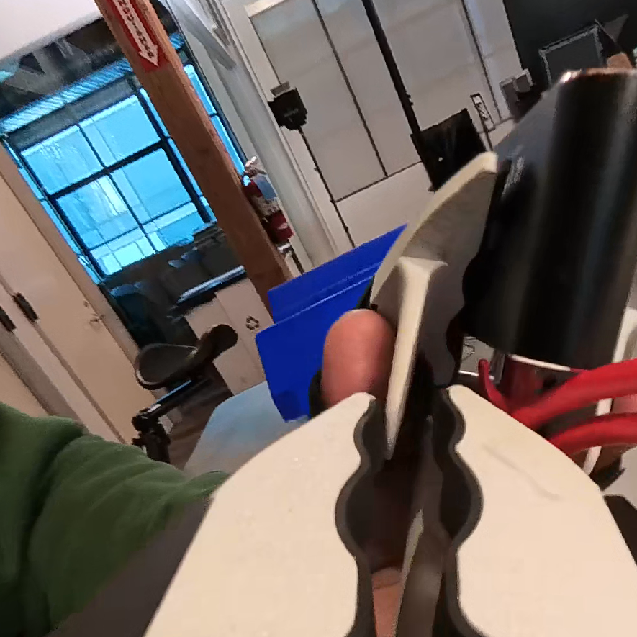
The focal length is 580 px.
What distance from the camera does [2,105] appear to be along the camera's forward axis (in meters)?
5.017

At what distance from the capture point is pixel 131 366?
4160mm

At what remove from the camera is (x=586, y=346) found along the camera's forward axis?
106 mm

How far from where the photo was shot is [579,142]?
4.22 inches

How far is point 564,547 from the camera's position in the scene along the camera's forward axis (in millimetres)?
75

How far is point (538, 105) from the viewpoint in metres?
0.121

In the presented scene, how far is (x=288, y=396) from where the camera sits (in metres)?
0.463

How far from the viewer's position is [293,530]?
8.5 centimetres
